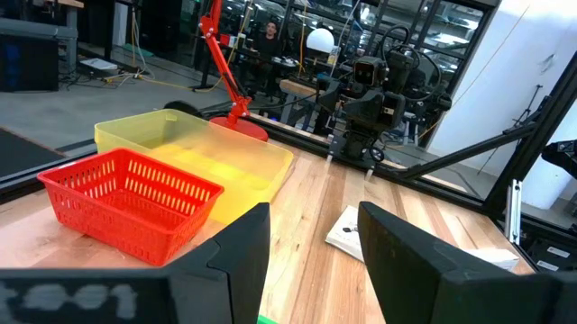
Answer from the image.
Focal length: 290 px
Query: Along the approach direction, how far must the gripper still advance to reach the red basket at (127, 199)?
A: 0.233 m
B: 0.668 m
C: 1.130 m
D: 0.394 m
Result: A
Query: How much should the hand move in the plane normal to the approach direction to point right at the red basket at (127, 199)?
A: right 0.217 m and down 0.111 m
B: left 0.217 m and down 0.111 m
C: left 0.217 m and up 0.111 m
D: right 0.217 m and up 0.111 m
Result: B
